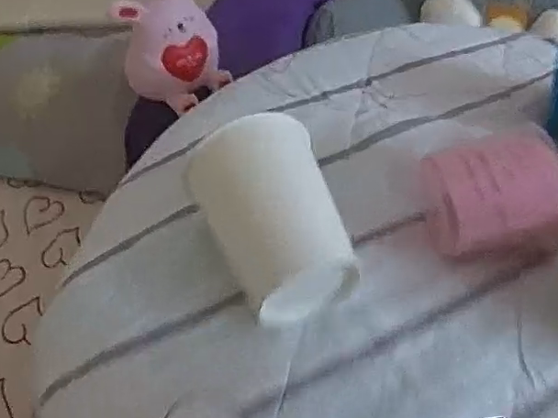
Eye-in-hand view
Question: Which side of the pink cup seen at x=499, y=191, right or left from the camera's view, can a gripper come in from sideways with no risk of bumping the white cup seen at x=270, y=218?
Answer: right

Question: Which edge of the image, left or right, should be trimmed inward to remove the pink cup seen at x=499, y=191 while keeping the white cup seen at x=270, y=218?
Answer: right

